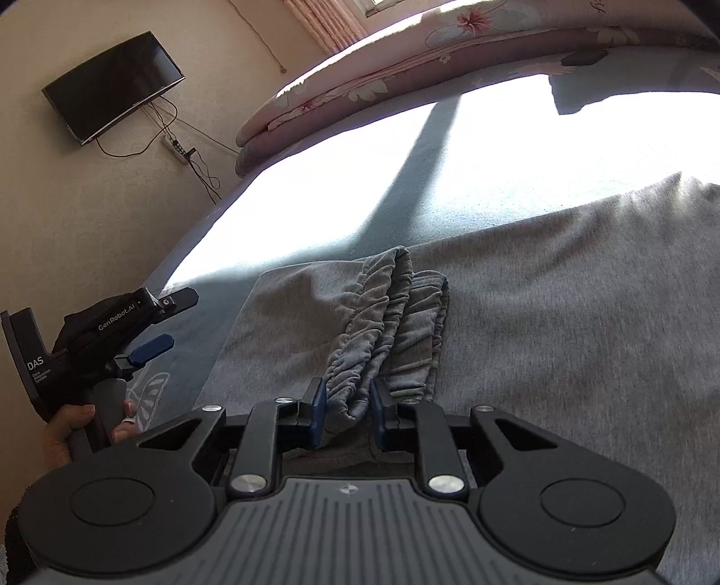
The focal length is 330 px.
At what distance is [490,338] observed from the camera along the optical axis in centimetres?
18.2

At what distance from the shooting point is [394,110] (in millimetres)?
675

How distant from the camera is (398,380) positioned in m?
0.172

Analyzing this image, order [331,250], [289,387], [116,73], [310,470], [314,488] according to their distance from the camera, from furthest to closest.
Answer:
[116,73], [331,250], [289,387], [310,470], [314,488]

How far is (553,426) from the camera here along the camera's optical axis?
0.426 ft

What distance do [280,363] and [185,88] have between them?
6.655 feet

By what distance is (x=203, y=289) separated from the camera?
20.59 inches

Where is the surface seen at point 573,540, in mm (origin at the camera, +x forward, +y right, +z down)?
(36, 37, 38)

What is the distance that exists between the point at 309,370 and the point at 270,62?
8.490 ft

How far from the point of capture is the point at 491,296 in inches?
7.80

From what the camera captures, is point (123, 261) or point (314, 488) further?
point (123, 261)

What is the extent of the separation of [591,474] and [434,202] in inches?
11.84

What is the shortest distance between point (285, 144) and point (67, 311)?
1.210m

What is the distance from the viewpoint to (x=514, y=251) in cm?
21.0

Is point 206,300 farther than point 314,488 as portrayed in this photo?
Yes

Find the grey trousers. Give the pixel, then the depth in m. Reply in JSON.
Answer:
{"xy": [563, 338], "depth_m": 0.152}

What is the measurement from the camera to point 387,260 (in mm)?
220

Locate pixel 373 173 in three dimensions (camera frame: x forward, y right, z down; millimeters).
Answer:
(454, 35, -196)
